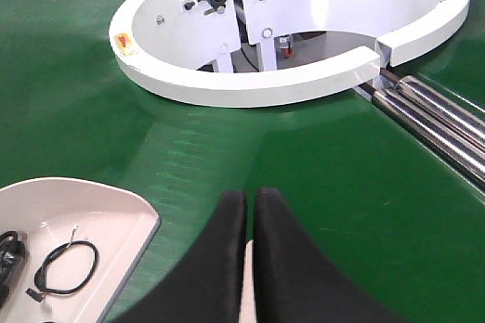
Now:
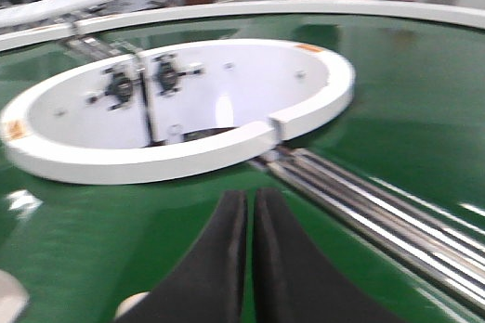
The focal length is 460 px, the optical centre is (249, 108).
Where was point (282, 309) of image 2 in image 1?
on the gripper
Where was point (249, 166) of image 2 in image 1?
[354, 93]
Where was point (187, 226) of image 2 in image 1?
[295, 157]
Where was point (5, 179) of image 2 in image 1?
[122, 93]
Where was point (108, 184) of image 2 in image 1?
[216, 106]
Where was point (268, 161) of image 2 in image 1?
[375, 89]
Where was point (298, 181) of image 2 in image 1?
[407, 115]
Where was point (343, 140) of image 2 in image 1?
[458, 67]
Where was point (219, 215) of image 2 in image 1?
on the gripper
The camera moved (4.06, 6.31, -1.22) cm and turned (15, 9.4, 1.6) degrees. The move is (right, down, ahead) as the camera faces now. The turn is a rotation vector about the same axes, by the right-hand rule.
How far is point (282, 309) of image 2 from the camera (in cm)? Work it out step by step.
In image 1: it moves with the camera, so can't triangulate
Depth ≈ 7.2 cm
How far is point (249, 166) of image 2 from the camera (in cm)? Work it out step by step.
In image 1: (354, 93)
Lens distortion: small
Corrected for the turn = (354, 93) rotated by (-15, -9.4, -1.6) degrees = (279, 213)
Parallax in y = 213 - 166 = 47 px
Pixels from centre = 213 - 108 = 105 px
Depth = (focal length * move down - pixels from centre * move ahead) / parallax = (460 * 6.31 - 105 * (-1.22)) / 47 = (2902.6 - (-128.1)) / 47 = 3030.7 / 47 = 64.5 cm
